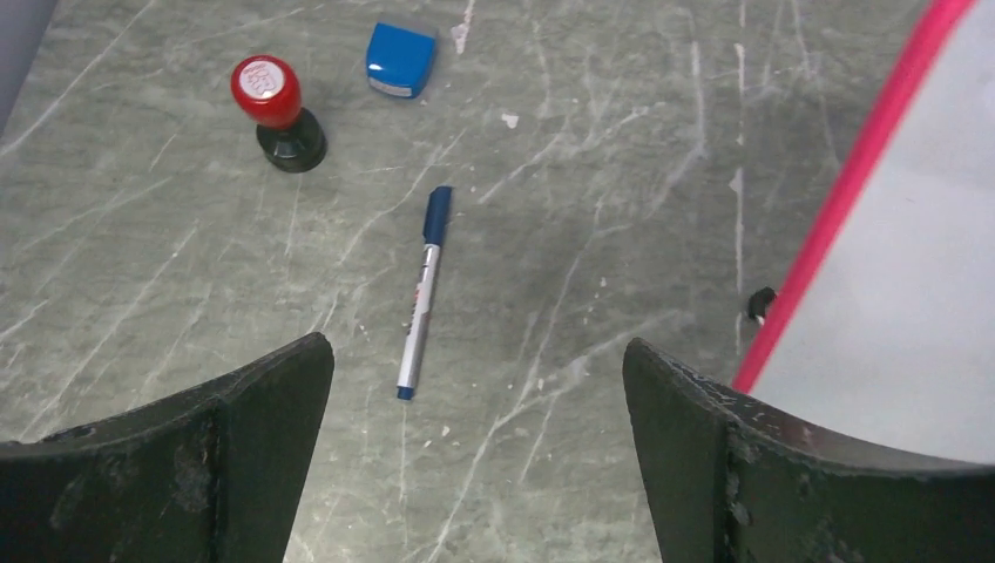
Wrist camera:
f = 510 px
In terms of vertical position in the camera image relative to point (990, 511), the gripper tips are further up.
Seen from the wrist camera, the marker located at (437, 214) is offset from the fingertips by 3.5 centimetres to the left.
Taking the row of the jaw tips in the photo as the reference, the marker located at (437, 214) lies above it.
